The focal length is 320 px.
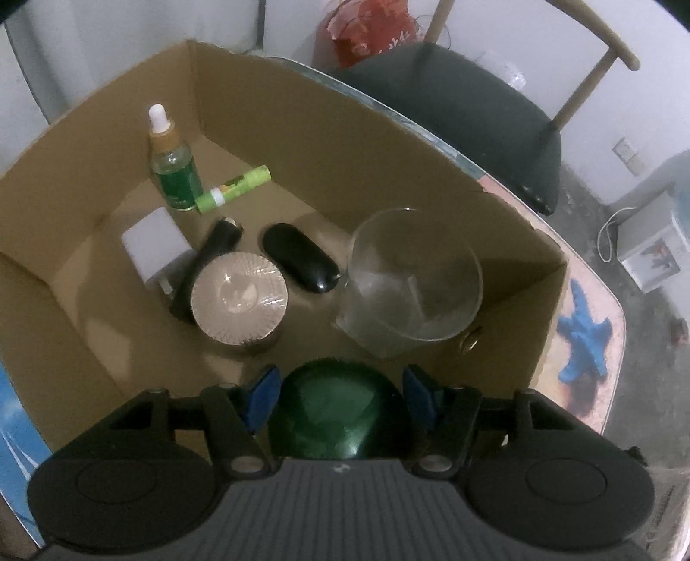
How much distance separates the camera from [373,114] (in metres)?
0.155

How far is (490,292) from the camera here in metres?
0.194

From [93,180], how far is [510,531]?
11.62 inches

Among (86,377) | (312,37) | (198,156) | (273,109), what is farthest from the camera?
(312,37)

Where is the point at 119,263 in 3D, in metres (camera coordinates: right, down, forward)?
(-0.178, -0.025, 0.207)

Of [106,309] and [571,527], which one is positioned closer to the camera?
[571,527]

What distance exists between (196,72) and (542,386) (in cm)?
39.3

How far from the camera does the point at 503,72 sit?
98.5cm

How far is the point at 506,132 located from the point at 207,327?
1.729 feet

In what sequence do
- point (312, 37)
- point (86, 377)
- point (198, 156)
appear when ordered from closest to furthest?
point (86, 377), point (198, 156), point (312, 37)

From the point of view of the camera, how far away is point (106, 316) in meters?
0.191

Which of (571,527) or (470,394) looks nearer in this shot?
(571,527)

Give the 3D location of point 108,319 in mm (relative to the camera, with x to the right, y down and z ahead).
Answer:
(-176, 17, 191)

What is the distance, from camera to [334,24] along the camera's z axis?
0.727 meters

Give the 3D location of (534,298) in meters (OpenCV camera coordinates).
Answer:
(0.102, 0.001, 0.152)

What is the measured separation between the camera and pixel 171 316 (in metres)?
0.203

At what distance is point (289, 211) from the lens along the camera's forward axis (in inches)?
9.81

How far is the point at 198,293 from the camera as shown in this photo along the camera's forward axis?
17.0 cm

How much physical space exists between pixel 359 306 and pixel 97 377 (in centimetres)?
17.5

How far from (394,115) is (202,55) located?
218mm

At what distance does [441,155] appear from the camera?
15.2 centimetres

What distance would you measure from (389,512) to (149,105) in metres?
0.279

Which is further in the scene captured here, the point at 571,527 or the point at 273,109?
the point at 273,109
